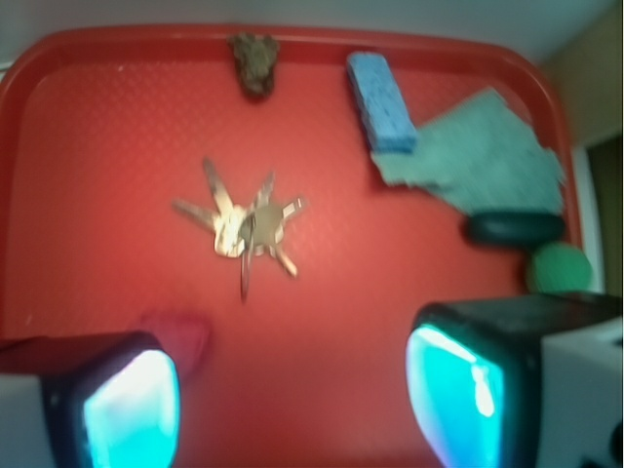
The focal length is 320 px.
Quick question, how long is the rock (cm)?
~4.0 centimeters
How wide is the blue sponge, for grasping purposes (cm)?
~2.9 centimeters
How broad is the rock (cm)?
~2.8 centimeters
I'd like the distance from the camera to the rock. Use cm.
~20.5 centimeters
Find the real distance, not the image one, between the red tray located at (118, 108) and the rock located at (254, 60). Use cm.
~9.8 centimeters
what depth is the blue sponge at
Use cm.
~20.4 centimeters
